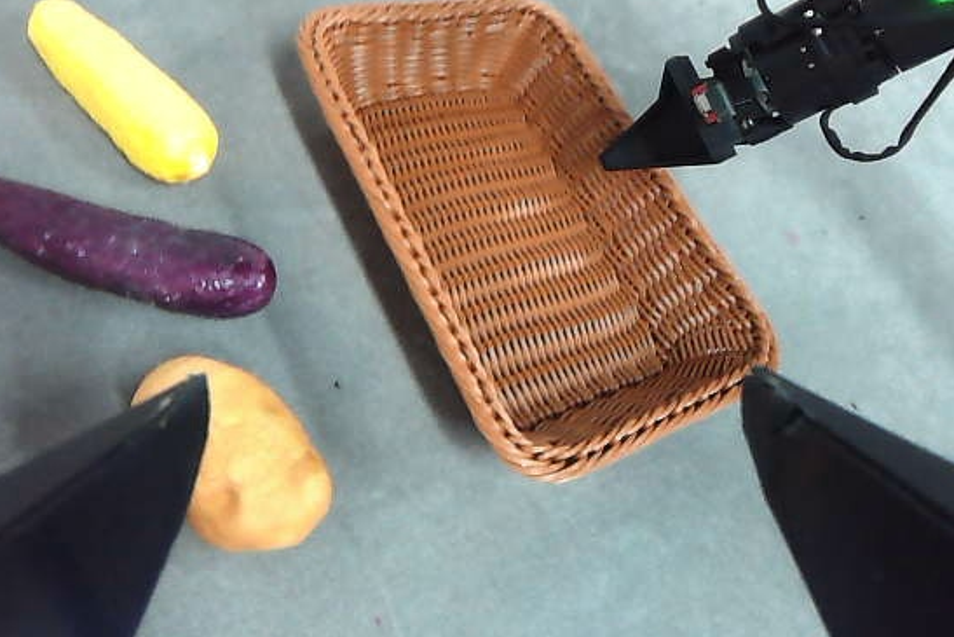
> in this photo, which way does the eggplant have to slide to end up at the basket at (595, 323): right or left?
right
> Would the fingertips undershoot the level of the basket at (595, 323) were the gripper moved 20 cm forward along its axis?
Yes.
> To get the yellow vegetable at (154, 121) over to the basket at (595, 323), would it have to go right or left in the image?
right
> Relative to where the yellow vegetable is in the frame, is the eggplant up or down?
down
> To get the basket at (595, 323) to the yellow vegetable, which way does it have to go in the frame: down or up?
up
